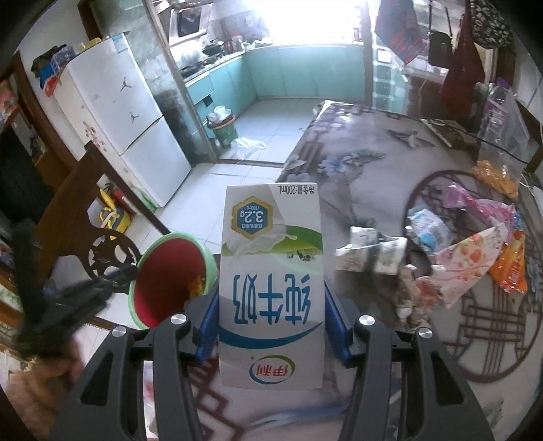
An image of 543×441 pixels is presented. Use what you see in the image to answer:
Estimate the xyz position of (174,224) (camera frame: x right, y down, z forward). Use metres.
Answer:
(-0.739, -0.033, 1.455)

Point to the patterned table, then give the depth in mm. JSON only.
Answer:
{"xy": [356, 162], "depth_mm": 378}

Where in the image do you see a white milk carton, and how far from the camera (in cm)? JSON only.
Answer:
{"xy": [269, 282], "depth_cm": 9.5}

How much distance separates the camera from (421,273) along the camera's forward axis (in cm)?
23.5

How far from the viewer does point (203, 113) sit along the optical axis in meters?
1.700

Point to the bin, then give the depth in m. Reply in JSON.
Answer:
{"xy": [169, 277], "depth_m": 0.536}

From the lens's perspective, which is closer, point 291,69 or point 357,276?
point 357,276

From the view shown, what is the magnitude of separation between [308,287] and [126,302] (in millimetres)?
1582

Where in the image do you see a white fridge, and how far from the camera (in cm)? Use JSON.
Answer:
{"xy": [125, 118], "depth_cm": 101.0}

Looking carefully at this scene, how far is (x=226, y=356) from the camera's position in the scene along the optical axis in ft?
0.287

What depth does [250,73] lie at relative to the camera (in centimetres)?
211.9

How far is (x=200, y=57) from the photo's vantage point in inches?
72.06

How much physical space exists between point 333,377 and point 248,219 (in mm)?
218

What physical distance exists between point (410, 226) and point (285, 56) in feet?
8.286

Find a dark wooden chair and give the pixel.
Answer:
[78, 210]

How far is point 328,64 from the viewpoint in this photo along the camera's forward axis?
173.6 centimetres

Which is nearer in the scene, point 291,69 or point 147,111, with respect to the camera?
point 147,111

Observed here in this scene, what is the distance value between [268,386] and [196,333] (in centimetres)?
4.9

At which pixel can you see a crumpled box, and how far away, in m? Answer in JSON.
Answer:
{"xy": [373, 254], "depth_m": 0.221}

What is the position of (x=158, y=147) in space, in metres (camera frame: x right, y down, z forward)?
(-0.884, -0.630, 1.365)

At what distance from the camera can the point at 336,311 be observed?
3.31 inches

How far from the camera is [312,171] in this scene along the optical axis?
38.3cm
